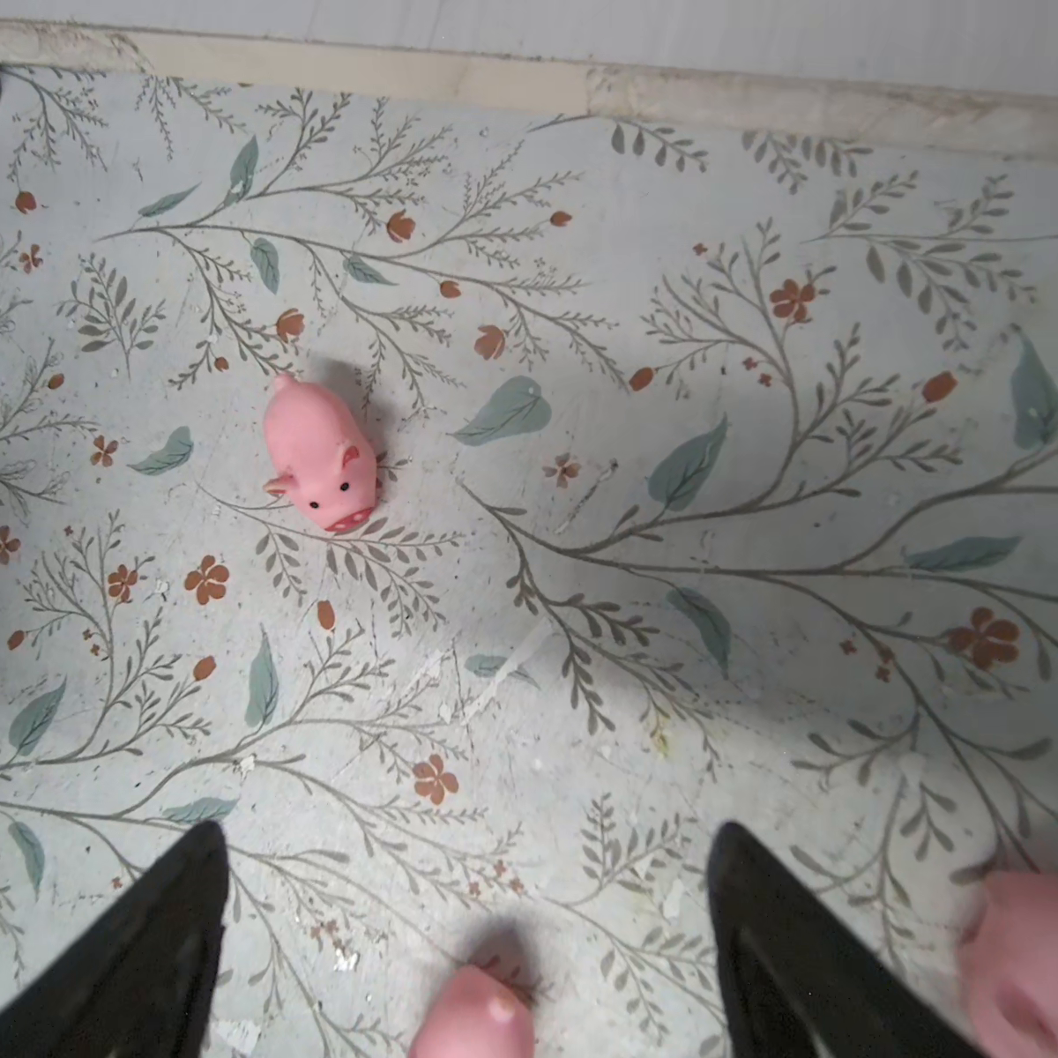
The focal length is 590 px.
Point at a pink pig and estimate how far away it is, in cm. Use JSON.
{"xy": [470, 1011], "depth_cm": 15.8}
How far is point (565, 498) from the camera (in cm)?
19.3
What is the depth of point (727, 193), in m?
0.196
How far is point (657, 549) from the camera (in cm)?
18.5
